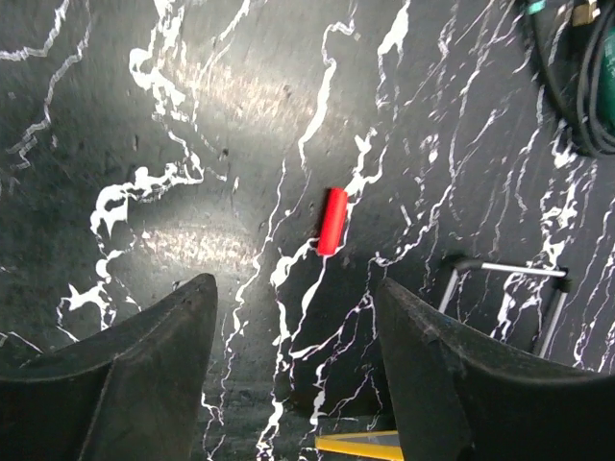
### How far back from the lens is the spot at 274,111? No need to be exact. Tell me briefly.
It's about 0.23 m away.

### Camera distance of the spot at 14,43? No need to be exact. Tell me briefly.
Roughly 0.18 m from the viewpoint.

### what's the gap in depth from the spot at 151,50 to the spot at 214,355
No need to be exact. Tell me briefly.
It's 0.06 m farther away.

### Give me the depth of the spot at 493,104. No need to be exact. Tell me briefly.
Roughly 0.30 m.

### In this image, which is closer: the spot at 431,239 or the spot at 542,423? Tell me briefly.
Pretty sure it's the spot at 542,423.

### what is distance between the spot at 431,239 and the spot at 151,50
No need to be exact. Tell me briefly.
approx 0.22 m

